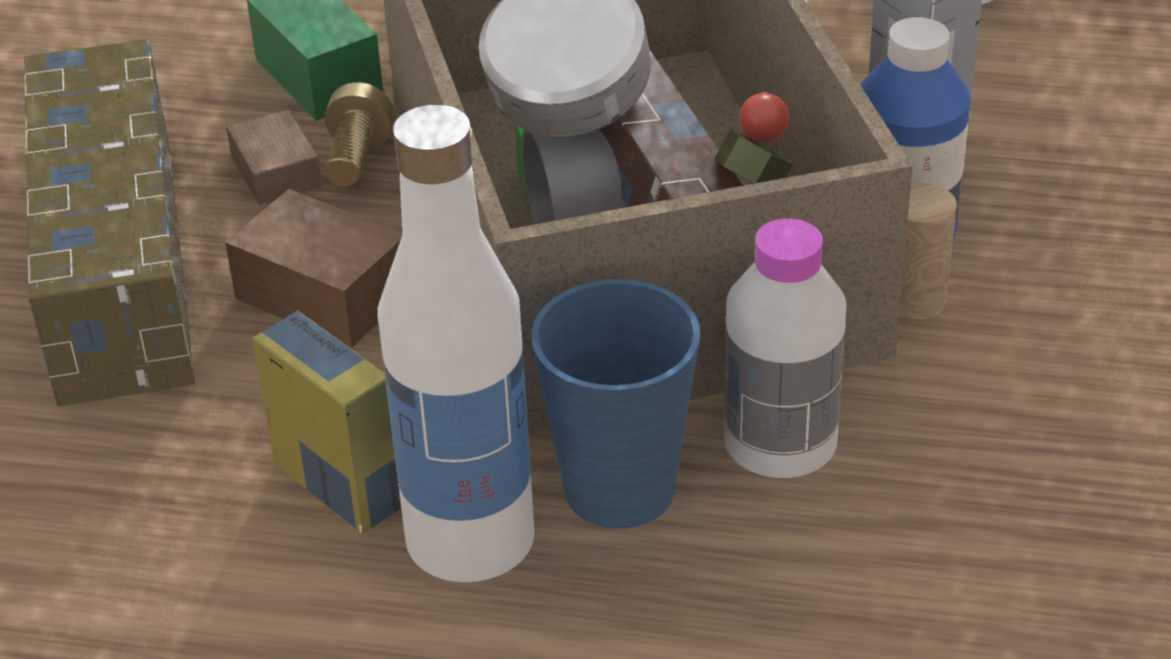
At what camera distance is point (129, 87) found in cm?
114.5

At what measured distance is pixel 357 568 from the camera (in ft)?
3.178

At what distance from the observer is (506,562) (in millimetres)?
960

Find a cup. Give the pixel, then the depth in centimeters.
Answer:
[617,423], 92.7 centimeters

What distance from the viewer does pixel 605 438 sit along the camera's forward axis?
3.069ft

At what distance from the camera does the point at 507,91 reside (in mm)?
1057

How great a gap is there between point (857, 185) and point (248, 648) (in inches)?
13.77

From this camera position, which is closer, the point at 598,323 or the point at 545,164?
the point at 598,323

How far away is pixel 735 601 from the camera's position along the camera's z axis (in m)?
0.946

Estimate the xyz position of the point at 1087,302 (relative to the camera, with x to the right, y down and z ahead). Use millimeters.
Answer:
(260, -14, 1095)

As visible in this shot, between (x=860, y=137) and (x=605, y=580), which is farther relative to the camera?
(x=860, y=137)

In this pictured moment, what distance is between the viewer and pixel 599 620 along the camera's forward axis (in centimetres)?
94.1

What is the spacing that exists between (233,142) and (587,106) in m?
0.243

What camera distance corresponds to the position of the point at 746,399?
98.2 cm

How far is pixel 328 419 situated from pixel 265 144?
0.284m

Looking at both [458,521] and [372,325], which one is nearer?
[458,521]

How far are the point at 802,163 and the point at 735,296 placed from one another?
0.187m

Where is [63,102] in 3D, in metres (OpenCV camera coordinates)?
(-0.280, -0.122, 1.135)
